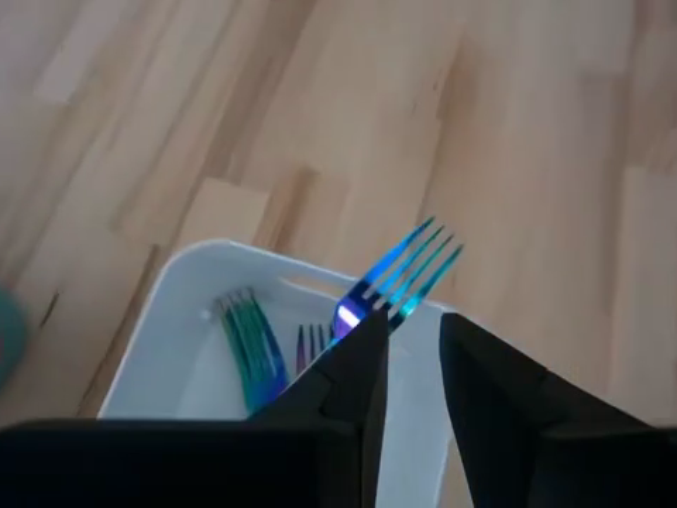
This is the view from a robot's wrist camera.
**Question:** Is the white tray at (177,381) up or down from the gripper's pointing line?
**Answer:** down

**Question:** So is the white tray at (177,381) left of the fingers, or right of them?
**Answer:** left

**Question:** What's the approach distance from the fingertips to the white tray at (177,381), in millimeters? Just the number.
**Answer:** 102

